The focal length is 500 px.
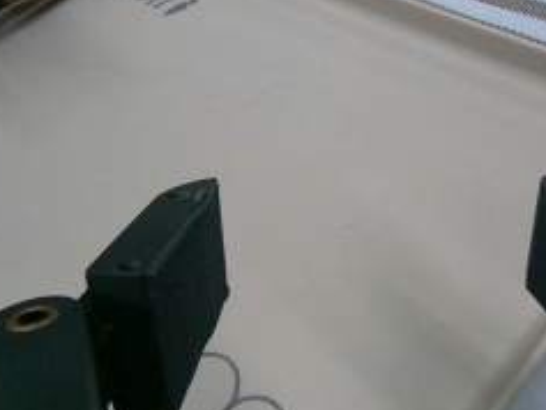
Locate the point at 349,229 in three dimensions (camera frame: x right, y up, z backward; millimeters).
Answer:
(27, -8, -173)

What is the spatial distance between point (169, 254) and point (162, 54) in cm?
21.2

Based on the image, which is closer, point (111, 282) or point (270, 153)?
point (111, 282)

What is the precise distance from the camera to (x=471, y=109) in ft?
0.613

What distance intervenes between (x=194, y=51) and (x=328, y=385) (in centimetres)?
18.3

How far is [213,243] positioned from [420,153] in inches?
4.33

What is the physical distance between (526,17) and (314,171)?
0.398ft

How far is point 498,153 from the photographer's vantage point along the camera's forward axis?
17.2cm

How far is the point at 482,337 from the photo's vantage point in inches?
5.40

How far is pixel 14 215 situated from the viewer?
23.1 centimetres

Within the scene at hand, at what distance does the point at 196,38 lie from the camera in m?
0.268

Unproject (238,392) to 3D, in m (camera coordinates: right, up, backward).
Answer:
(-0.010, -0.057, -0.152)

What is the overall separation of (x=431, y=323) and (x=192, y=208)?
0.088 metres

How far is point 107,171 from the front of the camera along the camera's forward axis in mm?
229

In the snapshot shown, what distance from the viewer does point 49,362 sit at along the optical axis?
0.065 m

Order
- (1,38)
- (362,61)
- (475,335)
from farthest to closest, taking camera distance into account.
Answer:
(1,38), (362,61), (475,335)

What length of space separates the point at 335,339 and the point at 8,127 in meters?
0.207

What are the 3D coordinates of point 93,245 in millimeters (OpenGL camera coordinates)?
(-69, -16, -206)

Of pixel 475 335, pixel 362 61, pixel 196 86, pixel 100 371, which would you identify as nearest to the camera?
pixel 100 371

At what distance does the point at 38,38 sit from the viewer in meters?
0.315

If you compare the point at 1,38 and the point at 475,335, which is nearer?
the point at 475,335

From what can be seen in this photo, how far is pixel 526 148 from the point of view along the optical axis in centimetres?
16.9

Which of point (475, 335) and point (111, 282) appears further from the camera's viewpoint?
point (475, 335)
